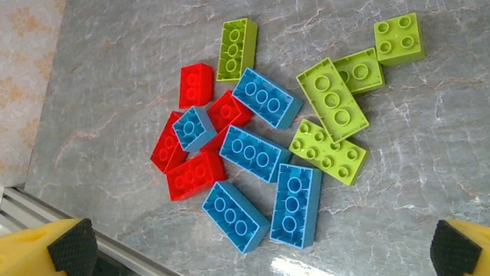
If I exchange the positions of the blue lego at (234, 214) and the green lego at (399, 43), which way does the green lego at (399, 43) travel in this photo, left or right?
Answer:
Left
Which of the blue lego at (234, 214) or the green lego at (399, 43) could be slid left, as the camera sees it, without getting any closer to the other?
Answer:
The blue lego
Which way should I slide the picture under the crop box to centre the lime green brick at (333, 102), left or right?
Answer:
Left
